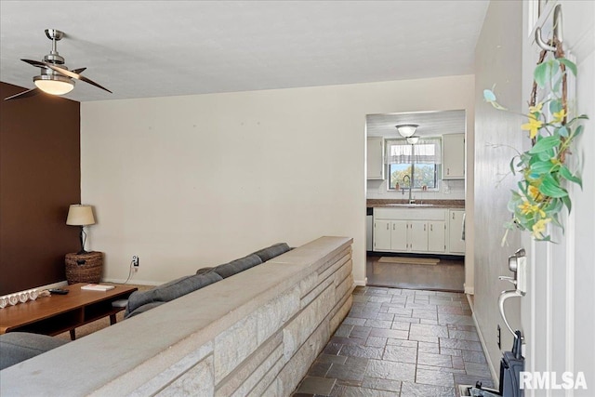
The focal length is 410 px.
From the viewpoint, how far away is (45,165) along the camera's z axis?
18.4ft

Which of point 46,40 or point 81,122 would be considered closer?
point 46,40

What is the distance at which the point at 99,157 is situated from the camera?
6.18 meters

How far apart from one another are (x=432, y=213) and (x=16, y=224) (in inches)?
247

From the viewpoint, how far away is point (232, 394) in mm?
1581

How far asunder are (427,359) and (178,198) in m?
4.11

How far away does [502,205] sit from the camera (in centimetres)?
218

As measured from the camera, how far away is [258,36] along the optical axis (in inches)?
140

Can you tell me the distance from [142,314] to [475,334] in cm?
287

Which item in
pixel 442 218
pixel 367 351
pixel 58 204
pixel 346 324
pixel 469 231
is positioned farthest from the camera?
pixel 442 218

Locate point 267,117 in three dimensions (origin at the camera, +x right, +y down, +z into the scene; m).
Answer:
(-0.40, -1.07, 5.48)

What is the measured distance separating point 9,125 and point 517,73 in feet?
18.3

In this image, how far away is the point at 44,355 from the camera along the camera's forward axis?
1.05 metres

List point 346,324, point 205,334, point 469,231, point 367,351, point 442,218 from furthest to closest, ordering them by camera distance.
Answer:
point 442,218 → point 469,231 → point 346,324 → point 367,351 → point 205,334

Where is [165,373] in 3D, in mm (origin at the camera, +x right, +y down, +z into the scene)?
(-363, 480, 1135)

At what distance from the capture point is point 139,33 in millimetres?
3494

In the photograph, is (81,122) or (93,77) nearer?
(93,77)

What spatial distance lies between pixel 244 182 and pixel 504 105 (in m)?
3.83

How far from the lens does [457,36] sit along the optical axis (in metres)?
3.55

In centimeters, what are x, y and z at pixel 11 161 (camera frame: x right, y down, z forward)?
(-355, -46, 513)

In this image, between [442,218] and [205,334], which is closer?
[205,334]

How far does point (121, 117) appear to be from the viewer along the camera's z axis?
607cm

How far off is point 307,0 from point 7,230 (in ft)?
15.1
